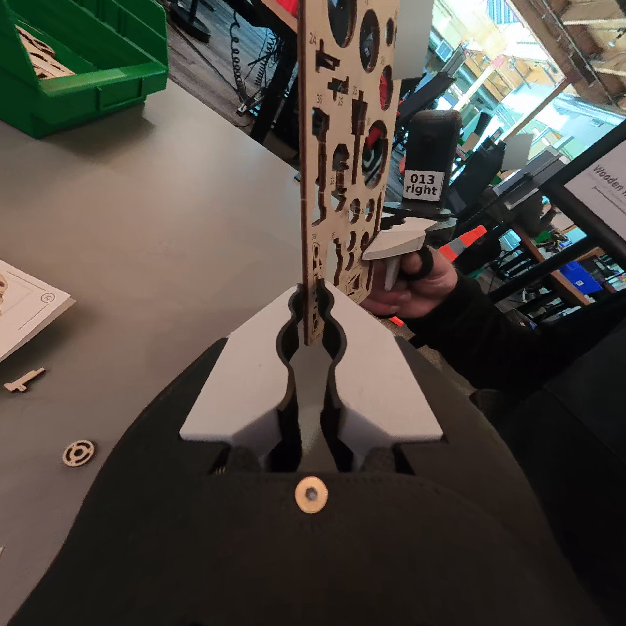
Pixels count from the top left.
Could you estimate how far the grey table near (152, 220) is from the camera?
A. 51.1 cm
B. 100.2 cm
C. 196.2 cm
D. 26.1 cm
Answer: D.
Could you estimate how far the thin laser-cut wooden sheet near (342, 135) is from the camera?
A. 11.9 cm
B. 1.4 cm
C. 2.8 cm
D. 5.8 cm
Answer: A.
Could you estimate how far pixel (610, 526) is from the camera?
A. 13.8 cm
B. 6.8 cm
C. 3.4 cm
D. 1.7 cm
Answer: A.
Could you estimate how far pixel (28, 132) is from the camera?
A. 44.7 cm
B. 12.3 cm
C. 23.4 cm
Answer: C.
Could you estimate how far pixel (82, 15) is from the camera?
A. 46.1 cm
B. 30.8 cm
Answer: B.
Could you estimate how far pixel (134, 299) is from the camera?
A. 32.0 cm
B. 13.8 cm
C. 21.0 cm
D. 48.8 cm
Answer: C.
